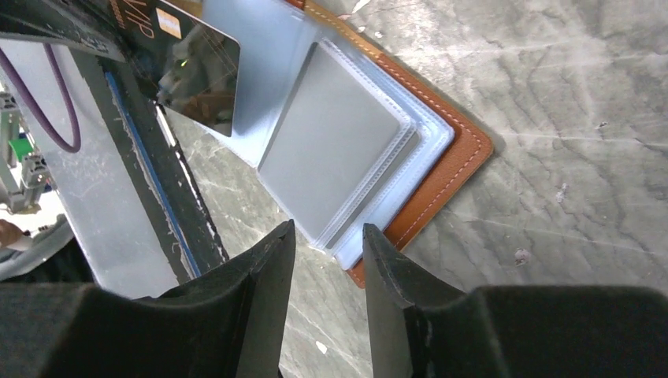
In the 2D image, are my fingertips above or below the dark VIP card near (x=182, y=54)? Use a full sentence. In the 2D image, the fingertips are below the dark VIP card near (x=182, y=54).
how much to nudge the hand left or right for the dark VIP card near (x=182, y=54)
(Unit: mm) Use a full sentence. Lining my fingers up with the dark VIP card near (x=182, y=54) takes a sideways move of 59 mm left.
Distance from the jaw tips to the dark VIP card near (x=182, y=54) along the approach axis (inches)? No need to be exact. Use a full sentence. The forward distance from the fingertips along the gripper's pointing direction to the dark VIP card near (x=182, y=54) is 2 in.
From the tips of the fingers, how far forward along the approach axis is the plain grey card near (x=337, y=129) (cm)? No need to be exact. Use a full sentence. The approach-axis offset between the TCP and the plain grey card near (x=337, y=129) is 4 cm.
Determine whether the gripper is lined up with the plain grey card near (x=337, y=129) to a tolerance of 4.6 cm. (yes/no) yes
